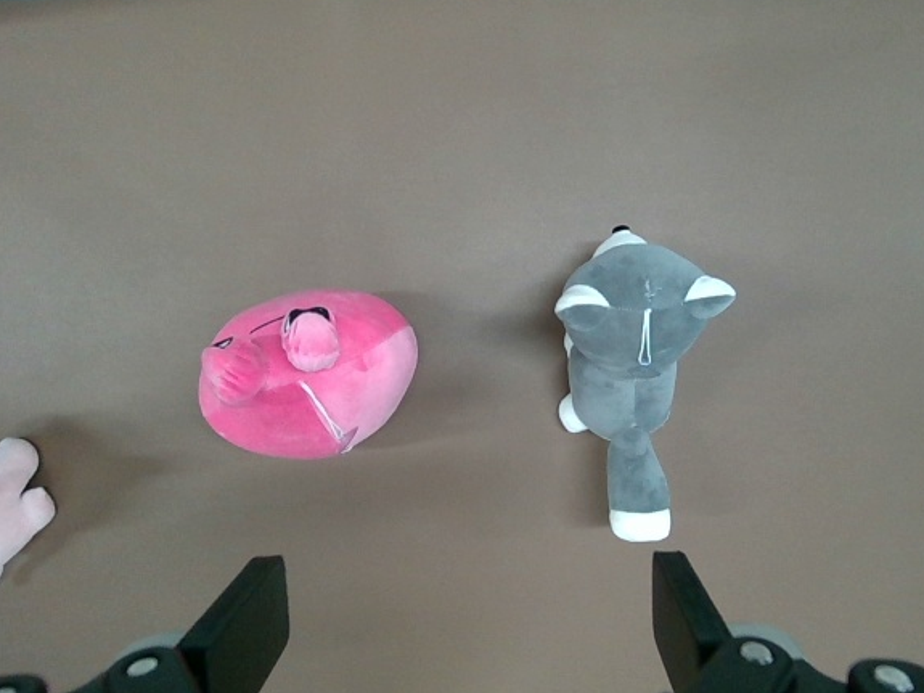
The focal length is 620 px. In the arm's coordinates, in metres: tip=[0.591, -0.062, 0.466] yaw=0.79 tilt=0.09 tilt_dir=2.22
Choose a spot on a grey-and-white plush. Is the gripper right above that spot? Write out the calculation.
Grey-and-white plush: at (633, 307)
Where the gripper would land: (491, 384)
Offset right in the picture ≈ 0.111 m
Offset up in the picture ≈ 0.074 m
Picture right, in the arm's axes = (cos(yaw), sin(yaw)) = (cos(0.79), sin(0.79)) = (0.704, 0.710)
Picture up, in the arm's axes = (-sin(yaw), cos(yaw)) = (-0.710, 0.704)
Move = offset right · picture right + offset up · picture up = 0.111 · (0.704, 0.710) + 0.074 · (-0.710, 0.704) = (0.026, 0.131) m
New position = tip + move = (0.591, -0.062) + (0.026, 0.131) = (0.617, 0.069) m
Length of the move = √(0.026² + 0.131²) = 0.134 m
Lined up (within 0.02 m)? 0.134 ≥ 0.02, so no
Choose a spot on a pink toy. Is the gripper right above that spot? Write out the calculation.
Pink toy: at (309, 369)
Where the gripper would land: (491, 384)
Offset right in the picture ≈ -0.129 m
Offset up in the picture ≈ 0.032 m
Picture right, in the arm's axes = (cos(yaw), sin(yaw)) = (cos(0.79), sin(0.79)) = (0.704, 0.710)
Picture up, in the arm's axes = (-sin(yaw), cos(yaw)) = (-0.710, 0.704)
Move = offset right · picture right + offset up · picture up = -0.129 · (0.704, 0.710) + 0.032 · (-0.710, 0.704) = (-0.114, -0.069) m
New position = tip + move = (0.591, -0.062) + (-0.114, -0.069) = (0.477, -0.131) m
Length of the move = √((-0.114)² + (-0.069)²) = 0.133 m
Lined up (within 0.02 m)? 0.133 ≥ 0.02, so no
